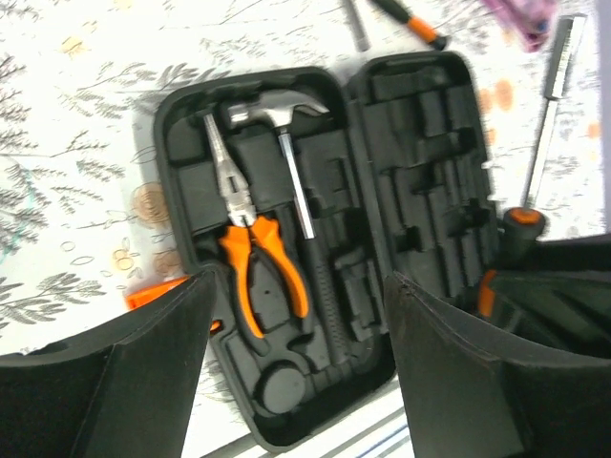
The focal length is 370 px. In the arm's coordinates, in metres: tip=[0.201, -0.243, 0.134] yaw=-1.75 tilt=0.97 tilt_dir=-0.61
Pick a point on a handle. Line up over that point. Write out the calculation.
Handle: at (265, 229)
Going straight down, the gripper lands at: (218, 258)
Error right in the image ≈ 0.032 m
Error up in the image ≈ 0.019 m
Image right, in the arm's axes = (cos(yaw), sin(yaw)) = (cos(-1.75), sin(-1.75)) = (-0.178, -0.984)
Image up, in the arm's axes = (-sin(yaw), cos(yaw)) = (0.984, -0.178)
Move = error right * image right + error up * image up = 0.032 * (-0.178, -0.984) + 0.019 * (0.984, -0.178) = (0.013, -0.035) m
Goal = tip + move = (0.201, -0.243) + (0.013, -0.035) = (0.214, -0.278) m
Length of the move = sqrt(0.013^2 + (-0.035)^2) = 0.037 m
Lined up before moving (within 0.02 m)? 0.037 >= 0.02, so no
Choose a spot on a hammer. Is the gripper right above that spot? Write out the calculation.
Hammer: at (274, 107)
Going straight down, the gripper lands at: (218, 258)
Error right in the image ≈ 0.038 m
Error up in the image ≈ 0.100 m
Image right, in the arm's axes = (cos(yaw), sin(yaw)) = (cos(-1.75), sin(-1.75)) = (-0.178, -0.984)
Image up, in the arm's axes = (-sin(yaw), cos(yaw)) = (0.984, -0.178)
Move = error right * image right + error up * image up = 0.038 * (-0.178, -0.984) + 0.100 * (0.984, -0.178) = (0.092, -0.055) m
Goal = tip + move = (0.201, -0.243) + (0.092, -0.055) = (0.293, -0.298) m
Length of the move = sqrt(0.092^2 + (-0.055)^2) = 0.107 m
Lined up (within 0.02 m)? 0.107 >= 0.02, so no
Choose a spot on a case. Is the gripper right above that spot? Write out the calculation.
Case: at (395, 180)
Going straight down, the gripper lands at: (218, 258)
Error right in the image ≈ 0.151 m
Error up in the image ≈ 0.059 m
Image right, in the arm's axes = (cos(yaw), sin(yaw)) = (cos(-1.75), sin(-1.75)) = (-0.178, -0.984)
Image up, in the arm's axes = (-sin(yaw), cos(yaw)) = (0.984, -0.178)
Move = error right * image right + error up * image up = 0.151 * (-0.178, -0.984) + 0.059 * (0.984, -0.178) = (0.031, -0.159) m
Goal = tip + move = (0.201, -0.243) + (0.031, -0.159) = (0.232, -0.402) m
Length of the move = sqrt(0.031^2 + (-0.159)^2) = 0.162 m
Lined up (within 0.02 m)? 0.162 >= 0.02, so no
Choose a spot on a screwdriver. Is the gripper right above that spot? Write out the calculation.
Screwdriver: at (431, 40)
Going straight down, the gripper lands at: (218, 258)
Error right in the image ≈ 0.209 m
Error up in the image ≈ 0.195 m
Image right, in the arm's axes = (cos(yaw), sin(yaw)) = (cos(-1.75), sin(-1.75)) = (-0.178, -0.984)
Image up, in the arm's axes = (-sin(yaw), cos(yaw)) = (0.984, -0.178)
Move = error right * image right + error up * image up = 0.209 * (-0.178, -0.984) + 0.195 * (0.984, -0.178) = (0.155, -0.240) m
Goal = tip + move = (0.201, -0.243) + (0.155, -0.240) = (0.356, -0.483) m
Length of the move = sqrt(0.155^2 + (-0.240)^2) = 0.286 m
Lined up (within 0.02 m)? 0.286 >= 0.02, so no
